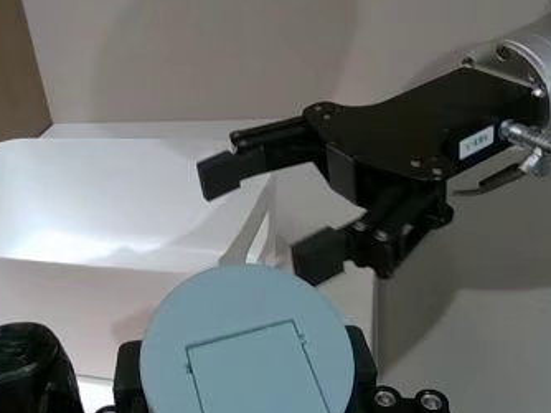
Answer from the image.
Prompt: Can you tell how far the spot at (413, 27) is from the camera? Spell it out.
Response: eighty centimetres

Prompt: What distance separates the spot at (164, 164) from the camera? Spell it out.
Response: sixty centimetres

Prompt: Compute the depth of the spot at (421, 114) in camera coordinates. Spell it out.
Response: thirty centimetres

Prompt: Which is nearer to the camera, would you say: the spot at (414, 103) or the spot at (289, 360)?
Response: the spot at (289, 360)

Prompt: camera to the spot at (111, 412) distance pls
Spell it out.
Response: sixteen centimetres

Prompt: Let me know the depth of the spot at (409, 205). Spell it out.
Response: twenty-five centimetres

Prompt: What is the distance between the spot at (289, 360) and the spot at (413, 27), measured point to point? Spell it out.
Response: seventy-one centimetres

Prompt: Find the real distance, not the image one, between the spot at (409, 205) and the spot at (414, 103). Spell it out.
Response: seven centimetres

